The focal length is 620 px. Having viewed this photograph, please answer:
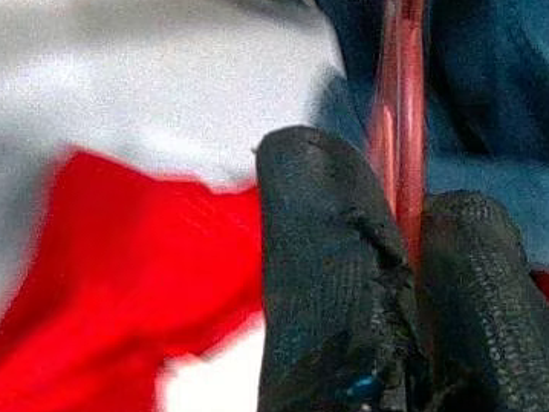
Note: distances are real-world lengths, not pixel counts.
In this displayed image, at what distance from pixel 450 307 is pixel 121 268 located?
0.248 m

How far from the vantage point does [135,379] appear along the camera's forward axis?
255 millimetres

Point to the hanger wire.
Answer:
[407,103]

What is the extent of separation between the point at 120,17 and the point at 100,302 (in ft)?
0.950

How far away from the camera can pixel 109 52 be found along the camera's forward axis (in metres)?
0.465

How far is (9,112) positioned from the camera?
1.345 ft

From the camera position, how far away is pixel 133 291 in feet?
0.943

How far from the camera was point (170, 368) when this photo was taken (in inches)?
10.14

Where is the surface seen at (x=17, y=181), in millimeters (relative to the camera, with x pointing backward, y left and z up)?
(-375, 144, 15)

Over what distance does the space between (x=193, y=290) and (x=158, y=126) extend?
16.4 centimetres

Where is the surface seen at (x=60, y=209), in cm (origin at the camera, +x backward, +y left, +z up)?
(-33.5, 10.8, -0.1)

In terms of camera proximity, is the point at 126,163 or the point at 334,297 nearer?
the point at 334,297

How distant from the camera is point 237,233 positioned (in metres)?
0.309

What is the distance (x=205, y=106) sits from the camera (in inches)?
17.38

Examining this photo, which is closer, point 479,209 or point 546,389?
point 546,389

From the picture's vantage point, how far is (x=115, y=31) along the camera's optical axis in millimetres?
484

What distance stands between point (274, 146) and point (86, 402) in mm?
192

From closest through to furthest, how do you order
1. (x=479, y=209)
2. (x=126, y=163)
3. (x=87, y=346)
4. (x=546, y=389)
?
(x=546, y=389), (x=479, y=209), (x=87, y=346), (x=126, y=163)
